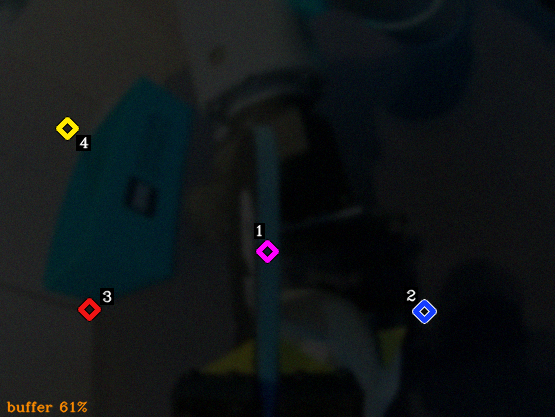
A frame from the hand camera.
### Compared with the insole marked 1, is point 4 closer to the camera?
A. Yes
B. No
B. No

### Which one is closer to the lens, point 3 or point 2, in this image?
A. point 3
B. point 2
B. point 2

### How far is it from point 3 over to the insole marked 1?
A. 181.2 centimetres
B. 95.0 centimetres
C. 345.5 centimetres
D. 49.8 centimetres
A. 181.2 centimetres

